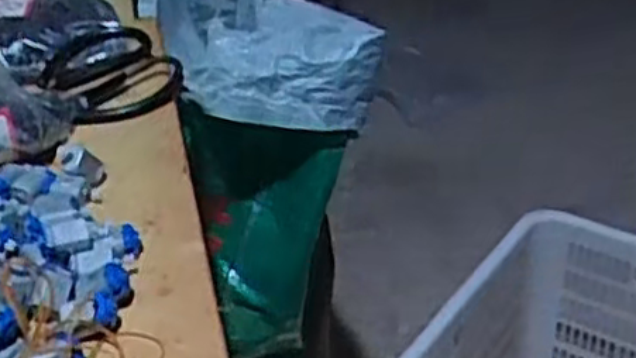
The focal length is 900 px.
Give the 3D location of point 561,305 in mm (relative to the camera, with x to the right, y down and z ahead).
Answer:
(334, 173, 1272)

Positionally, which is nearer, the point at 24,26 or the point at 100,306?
the point at 100,306

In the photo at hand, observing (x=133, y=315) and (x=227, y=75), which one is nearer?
(x=133, y=315)

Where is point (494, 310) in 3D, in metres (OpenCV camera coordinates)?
(0.227, 0.171, 1.192)

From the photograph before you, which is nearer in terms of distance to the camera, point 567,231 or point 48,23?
point 48,23

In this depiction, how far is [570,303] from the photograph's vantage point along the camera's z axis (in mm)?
1261

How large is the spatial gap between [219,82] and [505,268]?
2.044 ft

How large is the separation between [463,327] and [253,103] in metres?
0.544

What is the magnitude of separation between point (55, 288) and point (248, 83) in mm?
271

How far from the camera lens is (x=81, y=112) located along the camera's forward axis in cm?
62.9

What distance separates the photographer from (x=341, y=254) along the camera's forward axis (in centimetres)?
170.4

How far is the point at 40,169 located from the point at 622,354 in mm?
960

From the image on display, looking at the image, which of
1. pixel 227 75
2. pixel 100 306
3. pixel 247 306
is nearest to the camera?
pixel 100 306

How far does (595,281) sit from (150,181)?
2.663 feet

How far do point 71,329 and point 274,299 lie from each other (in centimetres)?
34.2

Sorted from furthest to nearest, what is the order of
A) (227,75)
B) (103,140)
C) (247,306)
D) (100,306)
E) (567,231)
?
(567,231) → (247,306) → (227,75) → (103,140) → (100,306)

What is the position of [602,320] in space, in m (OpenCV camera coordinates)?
(0.382, 0.191, 1.252)

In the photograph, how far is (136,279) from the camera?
0.486 m

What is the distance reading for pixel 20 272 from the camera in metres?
0.455

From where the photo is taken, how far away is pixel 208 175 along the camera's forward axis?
772 millimetres

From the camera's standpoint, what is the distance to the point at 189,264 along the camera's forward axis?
1.628 feet

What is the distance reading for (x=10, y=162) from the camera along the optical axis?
0.568 metres

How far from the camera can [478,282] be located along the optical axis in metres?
1.128
